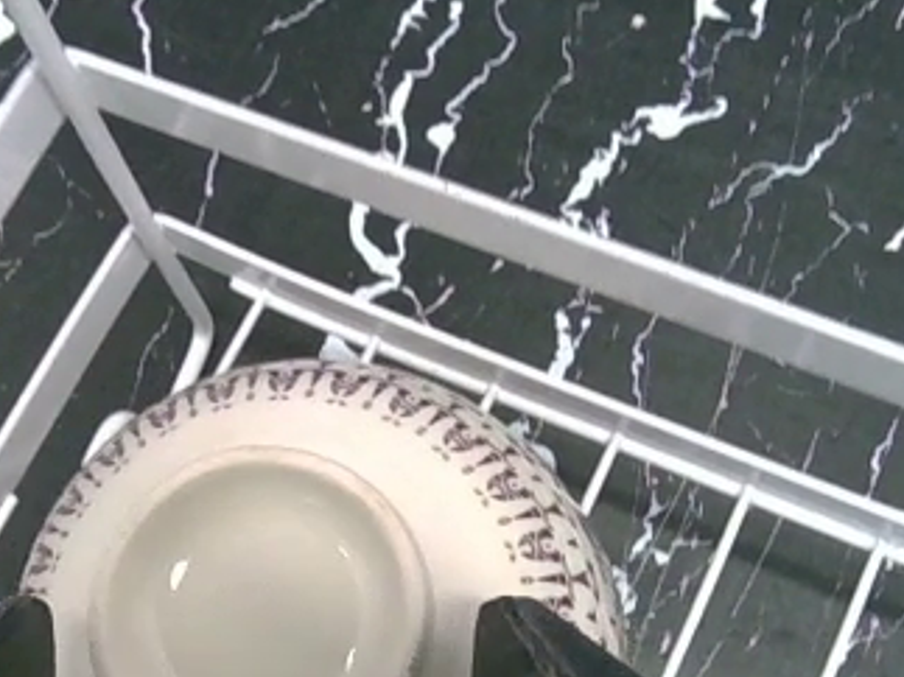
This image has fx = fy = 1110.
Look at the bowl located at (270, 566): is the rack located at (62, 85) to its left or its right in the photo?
left

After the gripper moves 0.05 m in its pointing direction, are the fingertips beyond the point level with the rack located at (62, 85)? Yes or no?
No.

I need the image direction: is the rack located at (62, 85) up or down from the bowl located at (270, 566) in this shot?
up

